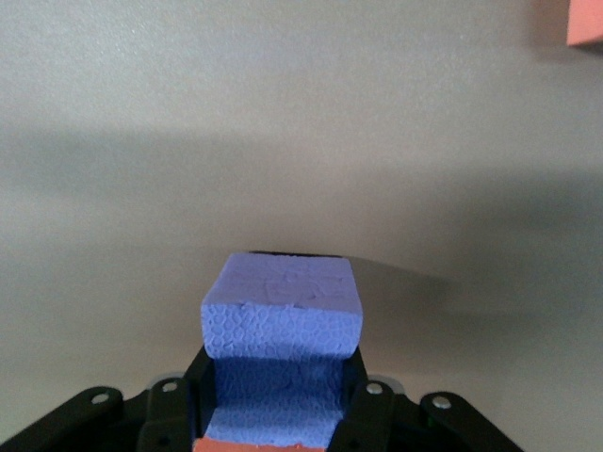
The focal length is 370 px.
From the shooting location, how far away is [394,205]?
182 mm

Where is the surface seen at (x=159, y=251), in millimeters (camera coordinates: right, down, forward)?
(-79, 12, 198)

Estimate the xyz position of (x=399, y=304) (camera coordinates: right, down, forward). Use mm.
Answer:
(51, 40, 197)

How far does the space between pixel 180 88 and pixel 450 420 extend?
0.560ft

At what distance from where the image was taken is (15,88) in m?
0.176

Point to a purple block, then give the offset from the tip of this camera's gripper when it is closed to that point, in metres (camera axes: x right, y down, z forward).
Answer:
[283, 319], offset (0.003, -0.031, -0.037)

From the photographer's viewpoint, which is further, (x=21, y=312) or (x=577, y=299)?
(x=21, y=312)

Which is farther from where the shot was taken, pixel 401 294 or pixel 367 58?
pixel 401 294

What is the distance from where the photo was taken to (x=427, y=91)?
0.166 m

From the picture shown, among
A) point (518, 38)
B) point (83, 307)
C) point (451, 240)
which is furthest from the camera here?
point (83, 307)

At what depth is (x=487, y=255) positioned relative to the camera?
0.187 meters

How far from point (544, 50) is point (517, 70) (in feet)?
0.041

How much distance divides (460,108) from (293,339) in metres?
0.127

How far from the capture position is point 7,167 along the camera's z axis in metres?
0.189

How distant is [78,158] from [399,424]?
0.188 m

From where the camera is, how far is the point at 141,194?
0.619ft

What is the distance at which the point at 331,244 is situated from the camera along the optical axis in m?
0.190

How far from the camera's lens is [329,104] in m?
0.170
